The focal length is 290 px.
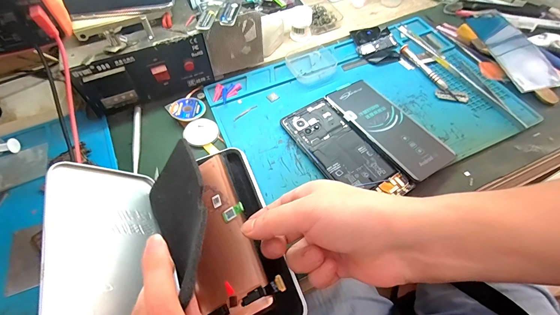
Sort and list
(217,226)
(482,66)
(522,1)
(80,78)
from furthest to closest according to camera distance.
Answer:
(522,1) > (482,66) > (80,78) > (217,226)

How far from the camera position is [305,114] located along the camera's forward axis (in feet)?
1.225

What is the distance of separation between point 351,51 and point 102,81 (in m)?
0.346

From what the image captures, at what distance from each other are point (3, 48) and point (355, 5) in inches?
19.71

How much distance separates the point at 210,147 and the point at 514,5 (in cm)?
55.0

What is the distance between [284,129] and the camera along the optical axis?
0.368 metres

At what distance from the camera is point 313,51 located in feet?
1.443

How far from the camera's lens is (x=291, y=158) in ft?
1.135

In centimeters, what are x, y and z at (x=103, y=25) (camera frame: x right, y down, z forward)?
(-20.8, -15.6, 33.9)

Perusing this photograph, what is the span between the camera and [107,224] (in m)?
0.263

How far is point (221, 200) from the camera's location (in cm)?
28.8

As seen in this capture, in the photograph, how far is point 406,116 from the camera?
0.365 meters

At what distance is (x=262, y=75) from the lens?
1.384ft

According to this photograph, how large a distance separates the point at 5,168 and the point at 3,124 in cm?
6.5

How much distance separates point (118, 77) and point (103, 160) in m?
0.102

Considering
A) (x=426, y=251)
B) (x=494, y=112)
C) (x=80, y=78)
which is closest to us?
(x=426, y=251)

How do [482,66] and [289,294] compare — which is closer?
[289,294]

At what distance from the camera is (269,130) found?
14.61 inches

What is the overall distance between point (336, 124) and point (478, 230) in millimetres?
214

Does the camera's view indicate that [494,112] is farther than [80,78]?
Yes

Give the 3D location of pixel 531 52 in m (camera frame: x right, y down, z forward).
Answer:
(0.365, -0.152, 0.416)

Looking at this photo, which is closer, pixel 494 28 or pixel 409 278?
pixel 409 278

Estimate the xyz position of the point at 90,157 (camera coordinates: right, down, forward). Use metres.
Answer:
(-0.232, 0.000, 0.353)
